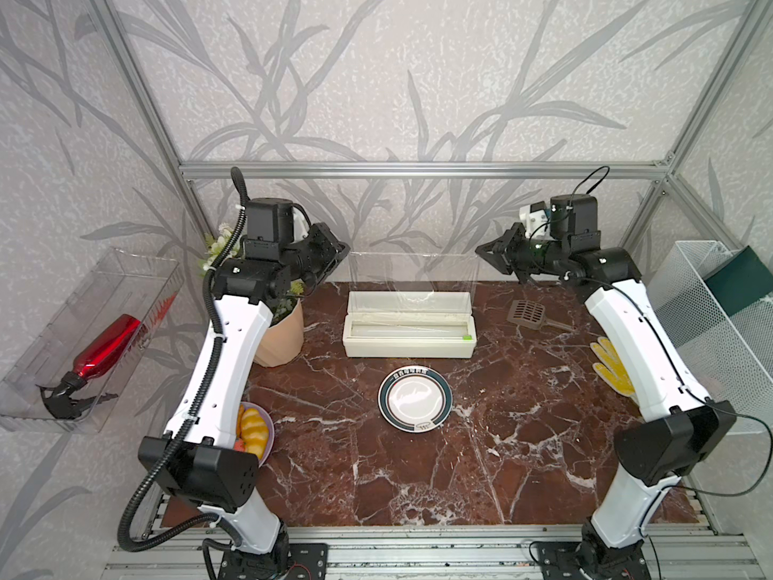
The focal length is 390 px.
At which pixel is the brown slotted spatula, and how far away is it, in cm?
(529, 314), 112.8 cm
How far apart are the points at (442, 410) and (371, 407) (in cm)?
17.4
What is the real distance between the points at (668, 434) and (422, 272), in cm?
88.3
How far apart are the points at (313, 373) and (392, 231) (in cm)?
45.7
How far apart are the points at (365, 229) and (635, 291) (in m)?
0.760
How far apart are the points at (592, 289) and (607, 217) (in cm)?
68.3
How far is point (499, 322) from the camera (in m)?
1.143
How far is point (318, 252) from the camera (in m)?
0.644
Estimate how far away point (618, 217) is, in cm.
110.1
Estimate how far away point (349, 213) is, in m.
1.082
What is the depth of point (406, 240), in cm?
115.0
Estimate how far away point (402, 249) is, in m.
1.178
